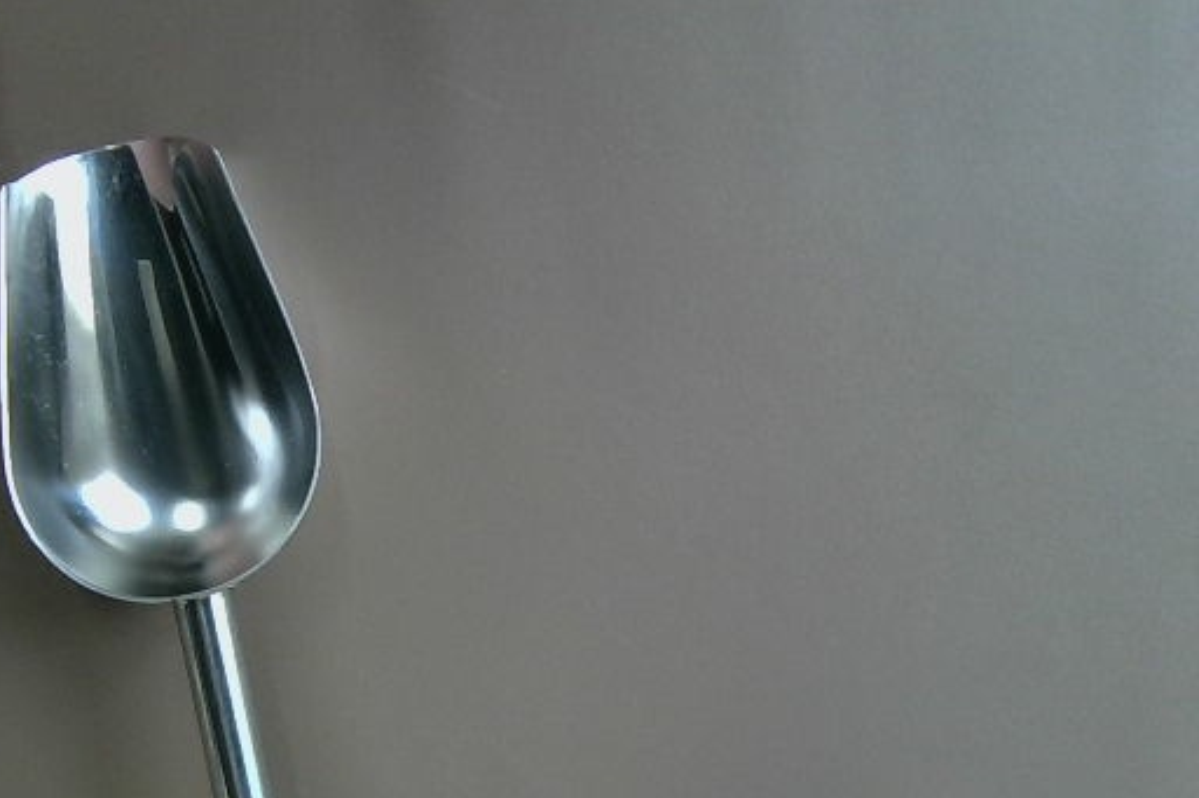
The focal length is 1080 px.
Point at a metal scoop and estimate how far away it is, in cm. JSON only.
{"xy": [160, 422], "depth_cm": 34.8}
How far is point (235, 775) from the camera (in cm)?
33.6
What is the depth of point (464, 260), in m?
0.360
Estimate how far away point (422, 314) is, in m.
0.363
